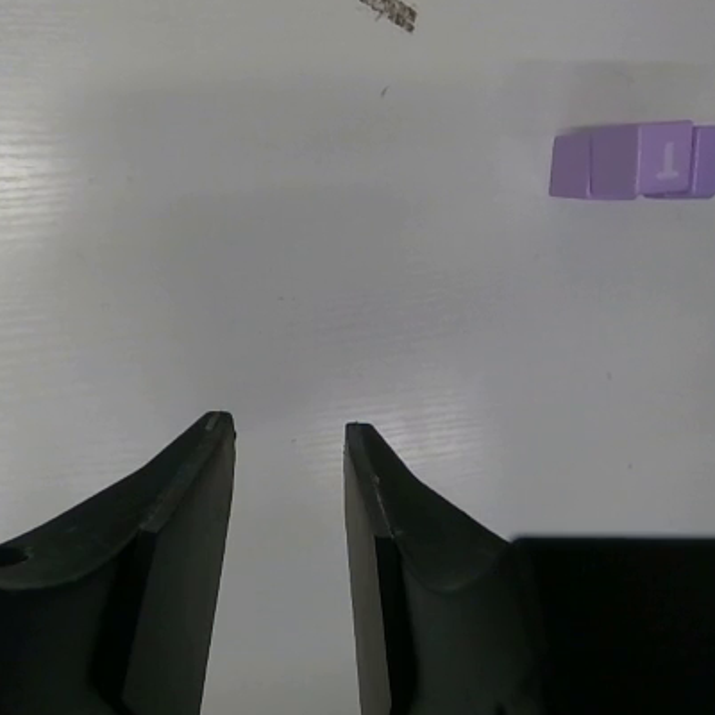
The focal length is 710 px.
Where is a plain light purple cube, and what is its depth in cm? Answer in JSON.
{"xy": [637, 158], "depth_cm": 29.7}
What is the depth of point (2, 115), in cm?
27.5
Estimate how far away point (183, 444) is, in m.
0.13
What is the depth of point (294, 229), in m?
0.32
